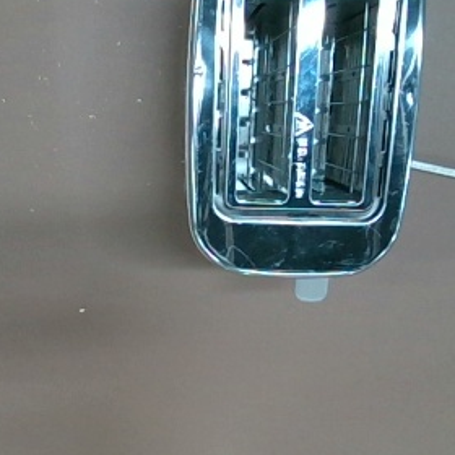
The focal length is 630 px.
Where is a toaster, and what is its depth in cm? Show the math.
Location: (306, 88)
Edge pixels: (187, 85), (417, 100)
Apparent size = √((417 - 187)² + (100 - 85)²) = 230 px
Physical size ≈ 15.1 cm
Depth = focal length · physical size / apparent size = 630 · 15.1 / 230 = 41.4 cm
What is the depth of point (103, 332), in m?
0.65
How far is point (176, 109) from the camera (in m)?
0.59
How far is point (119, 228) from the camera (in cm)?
62.0
